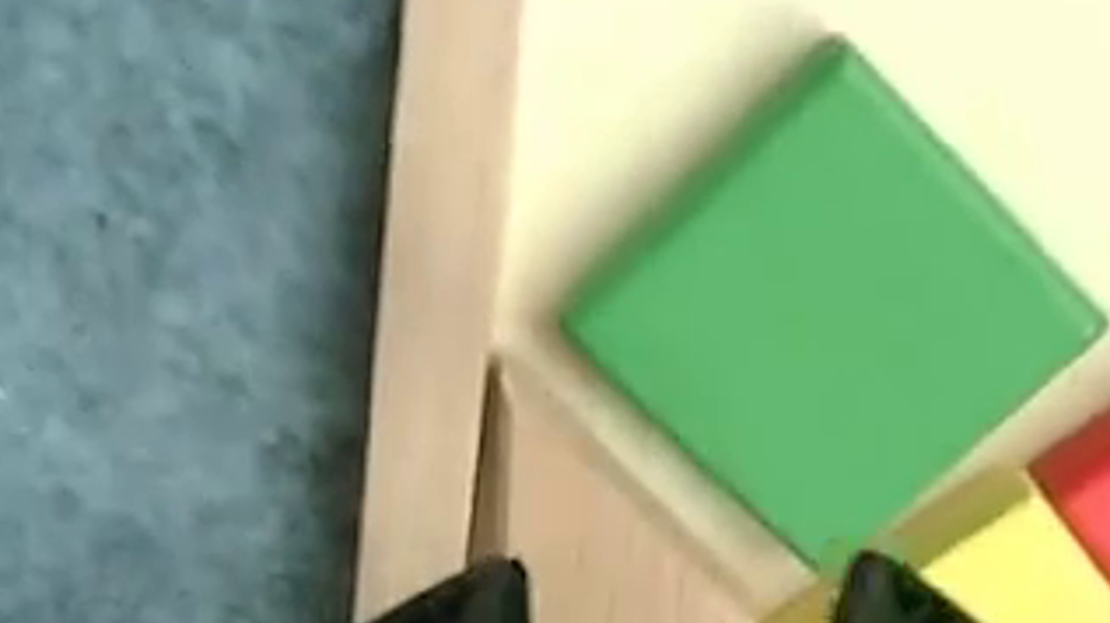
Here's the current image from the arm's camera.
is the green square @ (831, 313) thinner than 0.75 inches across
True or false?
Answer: false
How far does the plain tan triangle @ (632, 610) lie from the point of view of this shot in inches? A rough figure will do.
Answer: 6
